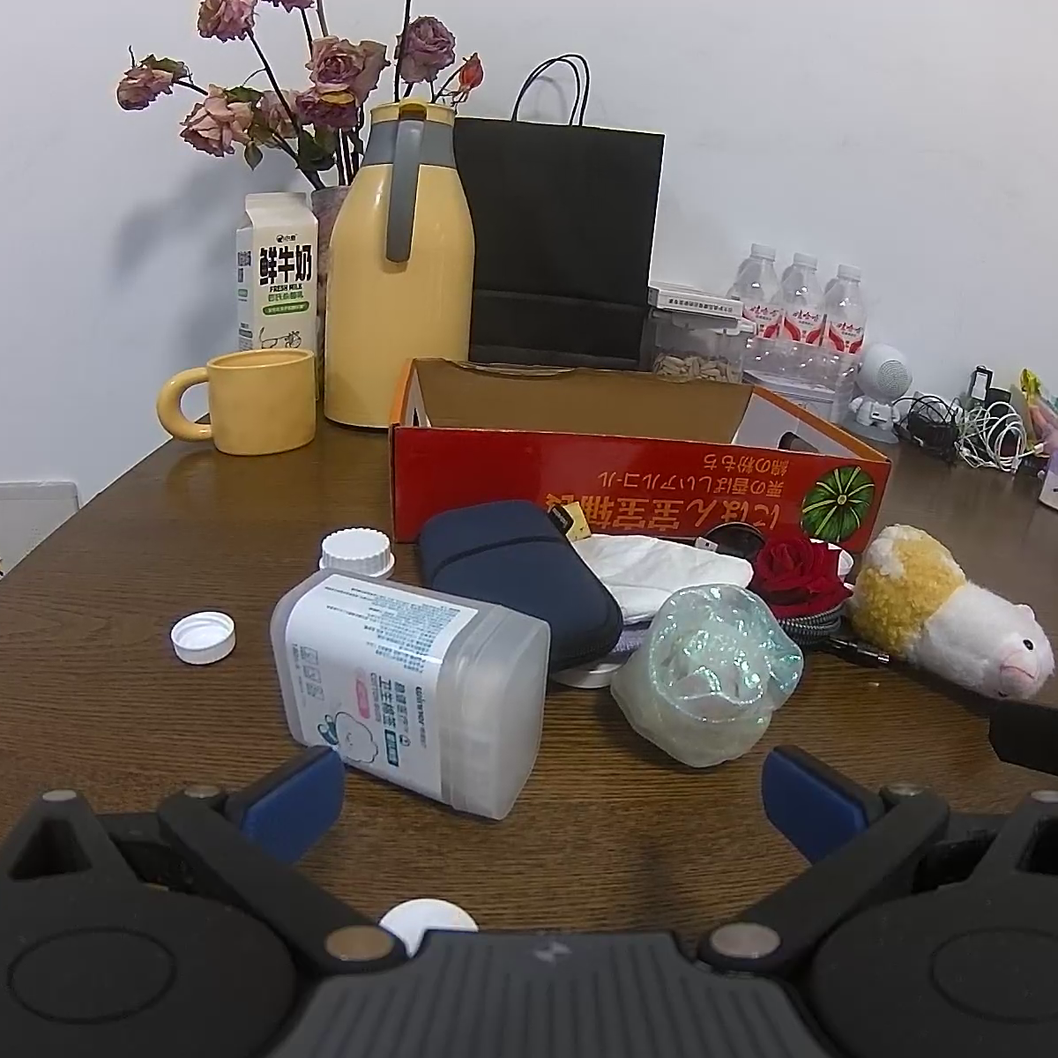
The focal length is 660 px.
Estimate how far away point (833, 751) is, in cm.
25.3
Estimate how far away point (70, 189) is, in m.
0.611
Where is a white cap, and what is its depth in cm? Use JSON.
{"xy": [349, 551], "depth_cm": 33.3}
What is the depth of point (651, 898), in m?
0.186
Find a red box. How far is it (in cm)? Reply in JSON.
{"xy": [653, 455], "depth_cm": 37.4}
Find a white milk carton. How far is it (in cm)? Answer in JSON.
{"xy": [276, 244], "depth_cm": 55.8}
